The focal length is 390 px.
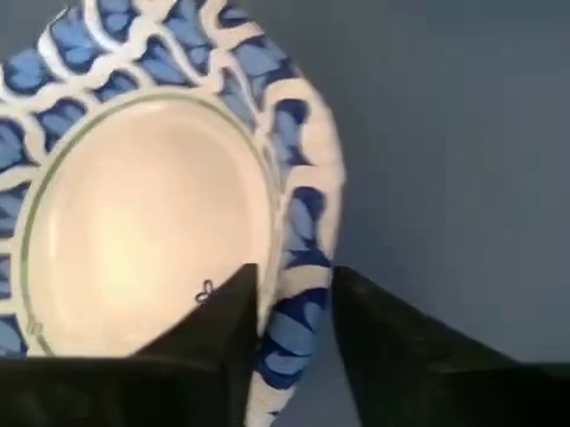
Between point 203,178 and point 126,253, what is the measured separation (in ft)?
0.13

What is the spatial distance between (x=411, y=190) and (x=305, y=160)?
0.08 metres

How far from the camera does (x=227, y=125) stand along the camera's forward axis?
125mm

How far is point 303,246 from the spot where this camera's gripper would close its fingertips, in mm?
23

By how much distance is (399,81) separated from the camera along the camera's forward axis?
164 mm

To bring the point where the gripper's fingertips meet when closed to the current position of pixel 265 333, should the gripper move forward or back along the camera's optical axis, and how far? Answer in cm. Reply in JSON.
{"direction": "back", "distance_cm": 2.2}

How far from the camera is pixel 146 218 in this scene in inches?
5.31

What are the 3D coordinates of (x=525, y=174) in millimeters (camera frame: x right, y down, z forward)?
(85, -14, 141)

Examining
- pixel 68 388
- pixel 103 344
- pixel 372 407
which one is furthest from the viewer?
pixel 103 344

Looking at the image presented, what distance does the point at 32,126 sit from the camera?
0.14 metres

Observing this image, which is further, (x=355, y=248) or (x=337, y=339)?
(x=355, y=248)

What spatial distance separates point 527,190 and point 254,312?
0.361 feet

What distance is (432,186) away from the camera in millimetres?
151

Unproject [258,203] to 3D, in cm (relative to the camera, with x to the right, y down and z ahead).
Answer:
(-0.9, -0.3, 11.9)

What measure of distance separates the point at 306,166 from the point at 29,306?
12.2cm

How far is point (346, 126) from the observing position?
0.551 ft

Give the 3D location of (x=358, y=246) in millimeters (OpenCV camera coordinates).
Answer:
(29, 13, 156)

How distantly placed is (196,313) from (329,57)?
14.4 centimetres

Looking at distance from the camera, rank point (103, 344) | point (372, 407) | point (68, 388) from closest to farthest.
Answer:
1. point (68, 388)
2. point (372, 407)
3. point (103, 344)

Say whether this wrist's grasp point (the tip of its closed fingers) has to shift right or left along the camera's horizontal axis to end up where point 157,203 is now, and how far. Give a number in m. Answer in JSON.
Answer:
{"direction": "left", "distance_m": 0.049}

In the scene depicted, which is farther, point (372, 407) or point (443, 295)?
point (443, 295)

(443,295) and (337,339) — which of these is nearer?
(337,339)

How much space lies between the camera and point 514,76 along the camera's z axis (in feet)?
0.49

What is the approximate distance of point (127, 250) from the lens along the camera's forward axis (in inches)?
5.34

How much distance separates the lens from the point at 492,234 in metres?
0.14

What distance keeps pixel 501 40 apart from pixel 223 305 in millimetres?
149

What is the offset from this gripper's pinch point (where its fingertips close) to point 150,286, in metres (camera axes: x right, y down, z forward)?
(-0.050, 0.006, 0.020)
